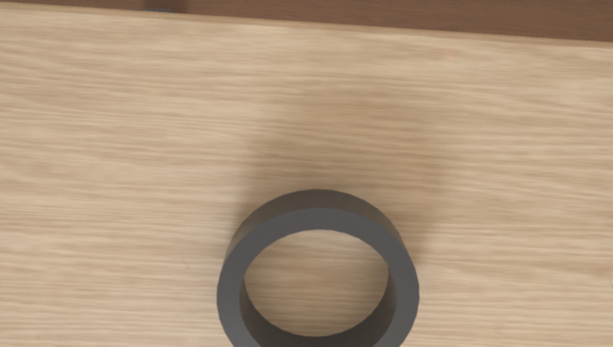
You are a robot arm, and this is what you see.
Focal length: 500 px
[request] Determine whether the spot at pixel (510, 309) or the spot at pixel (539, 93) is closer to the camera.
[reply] spot at pixel (539, 93)
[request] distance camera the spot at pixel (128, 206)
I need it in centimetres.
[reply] 24.8
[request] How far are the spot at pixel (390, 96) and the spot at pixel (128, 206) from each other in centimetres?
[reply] 13.9
